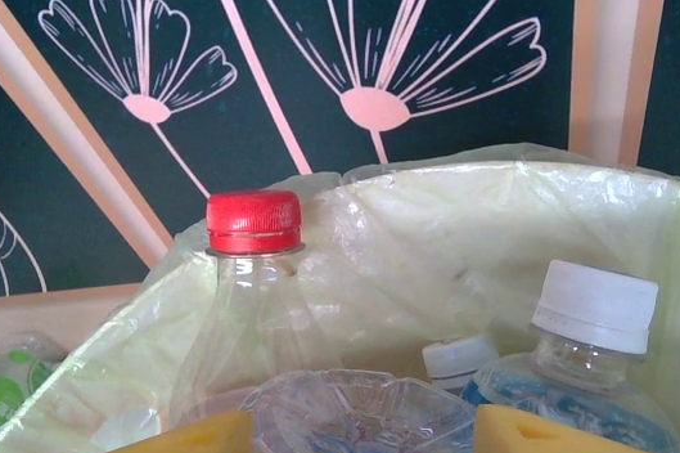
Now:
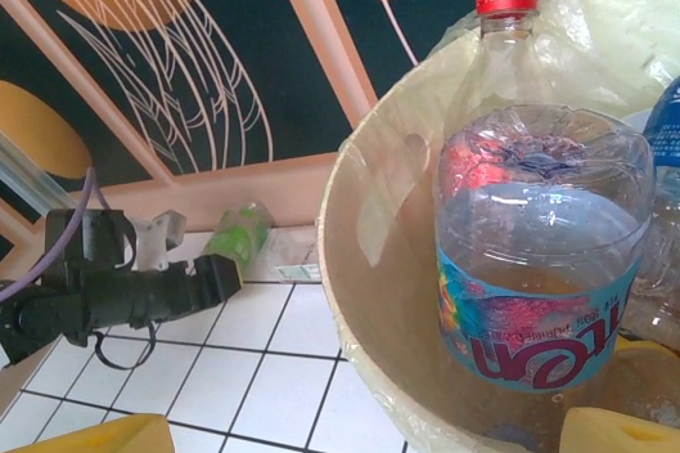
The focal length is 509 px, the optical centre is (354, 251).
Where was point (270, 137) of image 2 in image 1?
[37, 265]
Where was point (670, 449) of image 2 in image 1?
on the gripper
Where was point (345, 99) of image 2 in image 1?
[125, 229]
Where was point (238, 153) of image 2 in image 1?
out of view
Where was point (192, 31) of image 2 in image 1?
out of view
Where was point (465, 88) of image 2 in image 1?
[194, 343]
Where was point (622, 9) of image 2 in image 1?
[419, 218]
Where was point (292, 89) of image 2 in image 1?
[53, 215]
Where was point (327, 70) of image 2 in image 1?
[94, 197]
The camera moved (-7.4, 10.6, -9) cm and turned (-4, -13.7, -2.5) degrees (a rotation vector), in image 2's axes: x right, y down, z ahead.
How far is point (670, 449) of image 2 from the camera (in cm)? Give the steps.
Same point in image 1: it moves with the camera, so can't triangulate
Estimated depth ≈ 7.2 cm
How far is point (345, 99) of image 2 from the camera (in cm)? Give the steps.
Same point in image 1: (125, 229)
Lens distortion: small
Without the rotation = (125, 229) rotated by (4, 13.7, 2.5) degrees = (260, 189)
Parallax in y = 189 - 99 = 90 px
Pixels from centre = 189 - 251 = -62 px
Depth = (focal length * move down - pixels from centre * move ahead) / parallax = (509 * 10.6 - (-62) * (-9)) / 90 = (5395.4 - 558) / 90 = 4837.4 / 90 = 53.7 cm
